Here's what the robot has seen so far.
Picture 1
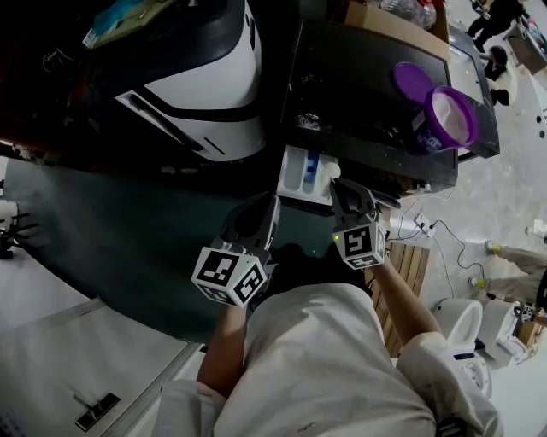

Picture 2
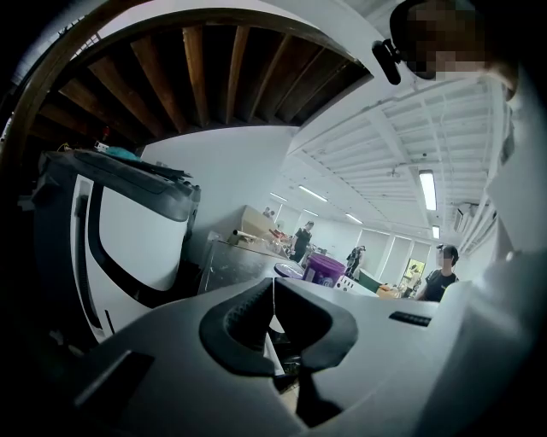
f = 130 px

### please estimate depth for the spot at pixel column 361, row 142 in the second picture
1.57 metres

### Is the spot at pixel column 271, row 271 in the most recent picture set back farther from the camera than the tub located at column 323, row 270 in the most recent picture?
yes

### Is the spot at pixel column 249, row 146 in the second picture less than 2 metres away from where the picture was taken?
yes

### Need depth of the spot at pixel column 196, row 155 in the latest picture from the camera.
1.33 metres

